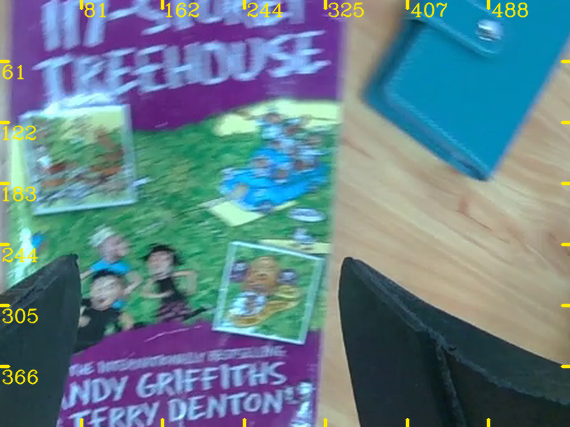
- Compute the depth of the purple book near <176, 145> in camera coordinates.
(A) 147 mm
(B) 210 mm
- (B)
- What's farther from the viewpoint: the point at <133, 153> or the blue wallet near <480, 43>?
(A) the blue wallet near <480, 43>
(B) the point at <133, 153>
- (A)
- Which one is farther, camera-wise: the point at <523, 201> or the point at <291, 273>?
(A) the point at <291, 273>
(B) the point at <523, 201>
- (B)
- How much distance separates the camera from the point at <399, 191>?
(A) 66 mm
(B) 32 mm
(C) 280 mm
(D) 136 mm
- (C)
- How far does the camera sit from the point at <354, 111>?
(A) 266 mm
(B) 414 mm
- (A)
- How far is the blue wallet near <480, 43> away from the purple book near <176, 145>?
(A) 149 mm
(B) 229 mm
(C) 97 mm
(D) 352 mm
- (A)
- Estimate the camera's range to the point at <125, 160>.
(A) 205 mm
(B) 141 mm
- (A)
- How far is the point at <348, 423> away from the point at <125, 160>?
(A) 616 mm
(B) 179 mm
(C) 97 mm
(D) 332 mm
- (B)
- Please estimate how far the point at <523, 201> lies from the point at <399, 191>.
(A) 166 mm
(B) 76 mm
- (B)
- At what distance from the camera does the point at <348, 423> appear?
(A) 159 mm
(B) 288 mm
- (B)
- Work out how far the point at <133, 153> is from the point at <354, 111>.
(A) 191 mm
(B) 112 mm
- (B)
